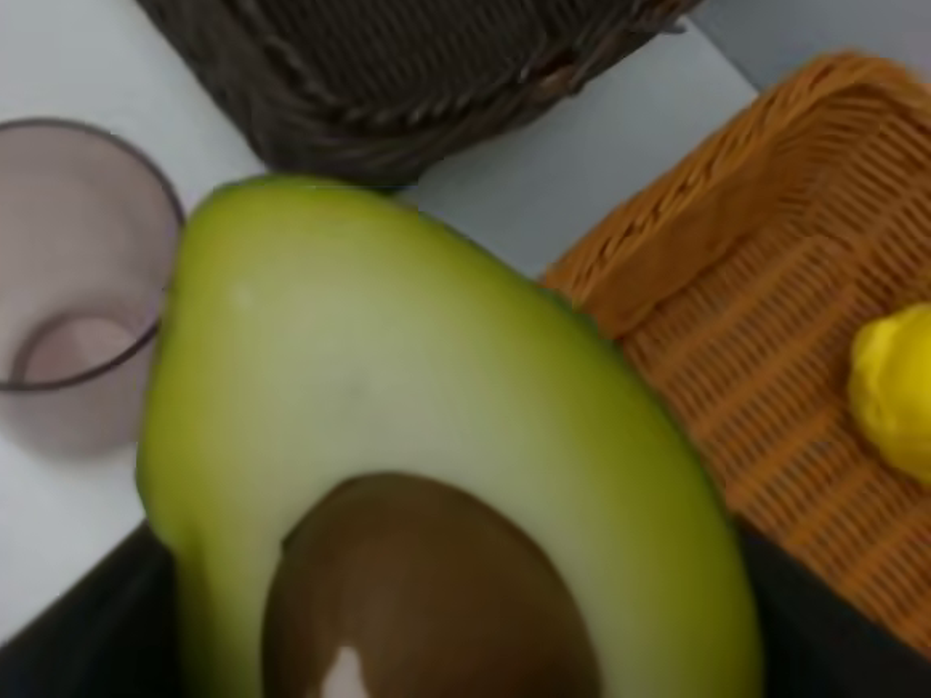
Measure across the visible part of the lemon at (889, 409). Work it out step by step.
Physical size ≈ 5.2 cm
Edges: (889, 316), (889, 463)
Size in pixels = 463 - 316 = 147 px
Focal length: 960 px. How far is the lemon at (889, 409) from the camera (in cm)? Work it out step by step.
Distance = focal length · physical size / size in pixels = 960 · 5.2 / 147 = 34.0 cm
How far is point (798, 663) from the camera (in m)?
0.092
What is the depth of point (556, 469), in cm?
8.6
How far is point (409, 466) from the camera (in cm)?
8.9
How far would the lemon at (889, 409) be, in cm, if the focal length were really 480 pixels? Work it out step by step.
Distance = focal length · physical size / size in pixels = 480 · 5.2 / 147 = 17.0 cm
